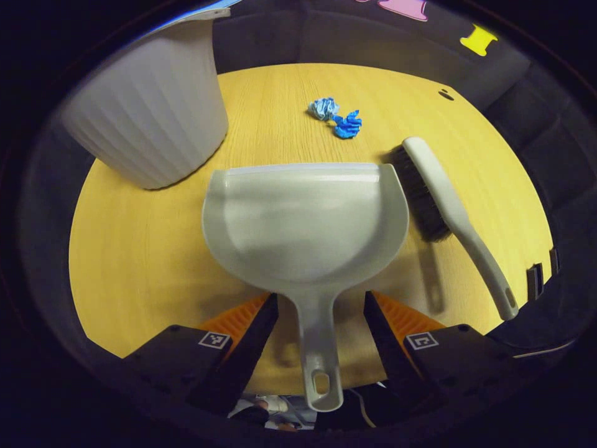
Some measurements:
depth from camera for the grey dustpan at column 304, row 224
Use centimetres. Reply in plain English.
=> 20.6 cm or so.
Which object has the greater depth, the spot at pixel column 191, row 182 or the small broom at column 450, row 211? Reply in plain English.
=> The spot at pixel column 191, row 182.
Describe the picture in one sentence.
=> A gripper's view of a wooden table holding a dustpan, a hand brush, a ribbed bin and some crumpled blue scraps.
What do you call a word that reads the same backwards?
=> A palindrome
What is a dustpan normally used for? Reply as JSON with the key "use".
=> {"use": "collecting swept-up dust and debris"}
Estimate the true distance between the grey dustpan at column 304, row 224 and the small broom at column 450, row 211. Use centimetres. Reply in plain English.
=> 15.2 cm
